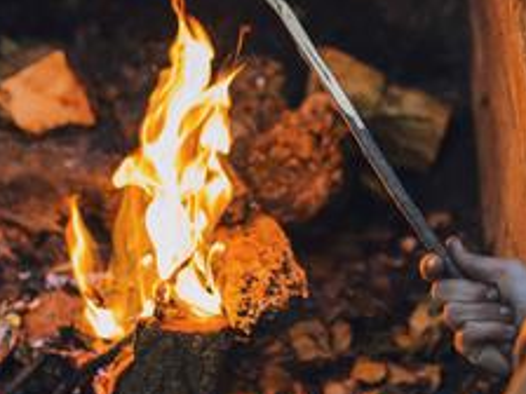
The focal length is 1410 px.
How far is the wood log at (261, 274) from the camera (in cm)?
290.2
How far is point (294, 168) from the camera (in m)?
3.176
